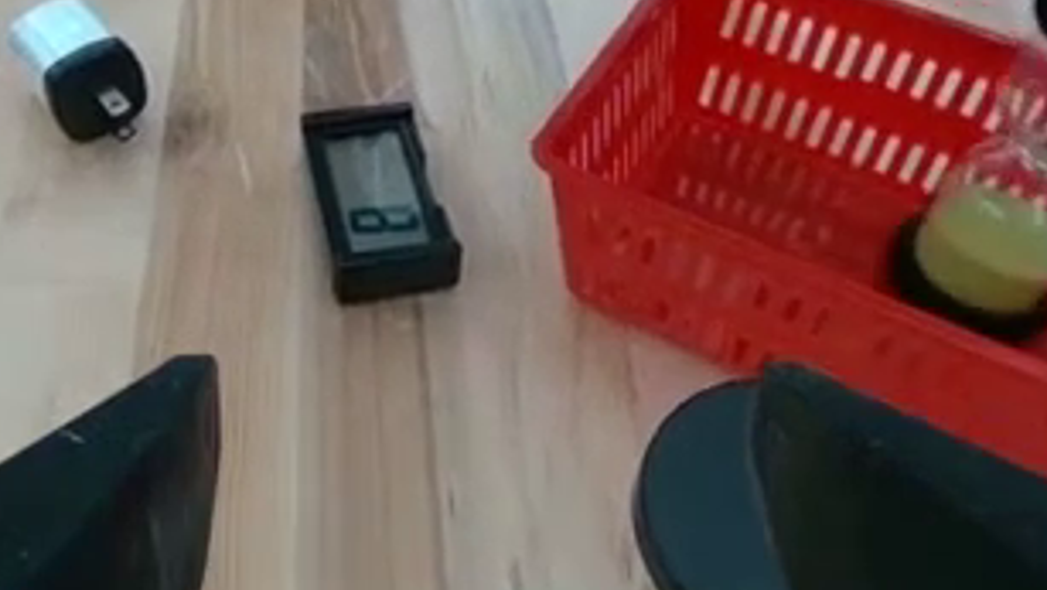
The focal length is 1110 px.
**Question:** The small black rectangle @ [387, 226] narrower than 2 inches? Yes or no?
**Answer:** yes

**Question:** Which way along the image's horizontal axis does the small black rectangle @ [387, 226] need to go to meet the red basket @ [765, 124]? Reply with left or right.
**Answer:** right

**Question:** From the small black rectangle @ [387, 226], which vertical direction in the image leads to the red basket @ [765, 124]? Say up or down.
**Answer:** up

